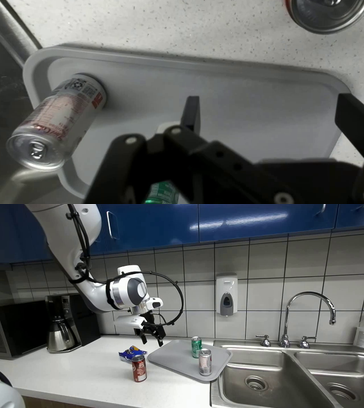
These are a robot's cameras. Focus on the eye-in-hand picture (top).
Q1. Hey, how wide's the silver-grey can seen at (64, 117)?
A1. About 5.6 cm

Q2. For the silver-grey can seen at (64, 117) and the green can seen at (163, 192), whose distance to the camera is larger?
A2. The green can

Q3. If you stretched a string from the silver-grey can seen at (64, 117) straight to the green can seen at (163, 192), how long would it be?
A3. About 14.7 cm

